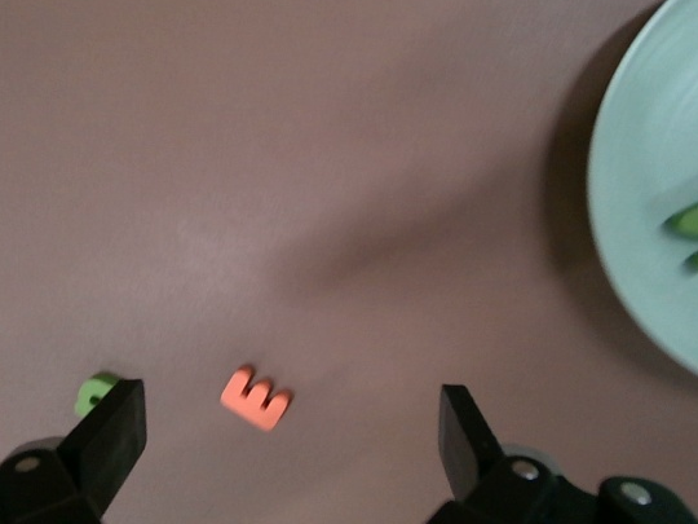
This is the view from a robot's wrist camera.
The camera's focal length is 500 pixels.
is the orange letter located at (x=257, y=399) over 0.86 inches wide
yes
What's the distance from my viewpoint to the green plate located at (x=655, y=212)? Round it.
23 centimeters, roughly.
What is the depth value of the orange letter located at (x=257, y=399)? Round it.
I'd say 25 centimeters.
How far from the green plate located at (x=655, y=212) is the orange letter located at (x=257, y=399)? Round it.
I'd say 21 centimeters.
